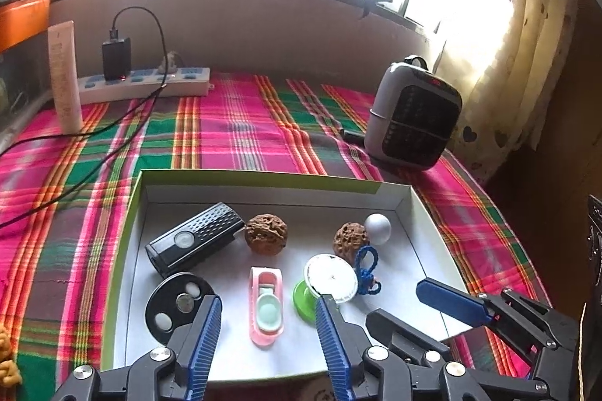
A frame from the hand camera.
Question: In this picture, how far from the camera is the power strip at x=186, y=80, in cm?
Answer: 33.7 centimetres

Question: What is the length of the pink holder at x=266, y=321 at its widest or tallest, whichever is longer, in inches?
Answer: 1.9 inches

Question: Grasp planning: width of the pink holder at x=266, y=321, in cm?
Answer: 1.9 centimetres

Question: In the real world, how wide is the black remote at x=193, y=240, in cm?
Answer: 2.7 centimetres

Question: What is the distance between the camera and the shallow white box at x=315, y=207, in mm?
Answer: 236 millimetres

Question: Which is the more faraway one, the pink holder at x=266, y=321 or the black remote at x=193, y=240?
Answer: the black remote

